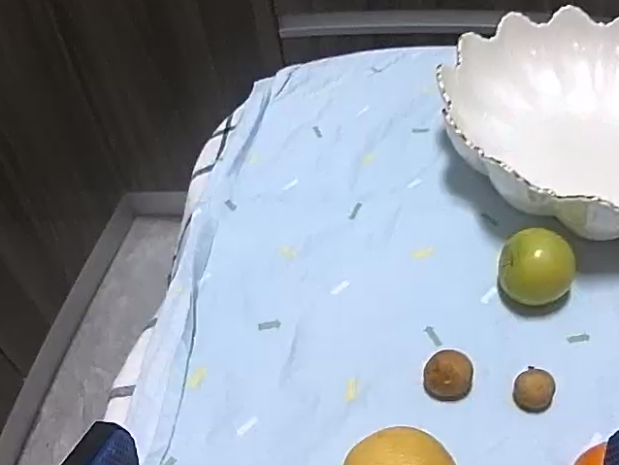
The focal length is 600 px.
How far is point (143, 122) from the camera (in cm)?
98.4
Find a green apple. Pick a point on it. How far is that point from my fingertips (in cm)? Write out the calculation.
Where the fingertips would meet: at (369, 417), depth ≈ 13.1 cm
Green apple: at (536, 264), depth ≈ 34.3 cm
Forward = object depth - fingertip depth = 34.3 - 13.1 = 21.2 cm
Right of the fingertips ≈ 9.8 cm
Down from the fingertips ≈ -3.3 cm
Distance = √(forward² + right² + down²) = √(21.2² + 9.8² + (-3.3)²) = 23.6 cm
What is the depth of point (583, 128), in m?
0.481
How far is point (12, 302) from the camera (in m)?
0.800
